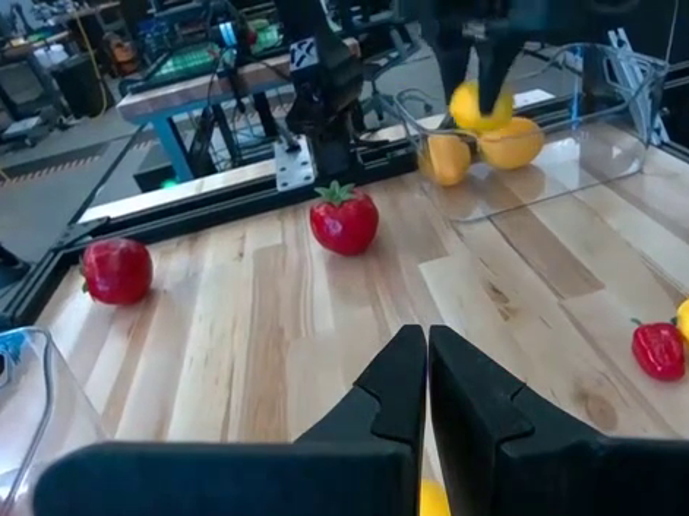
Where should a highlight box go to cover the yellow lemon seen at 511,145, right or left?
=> Right
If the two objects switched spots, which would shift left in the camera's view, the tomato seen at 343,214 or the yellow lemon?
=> The yellow lemon
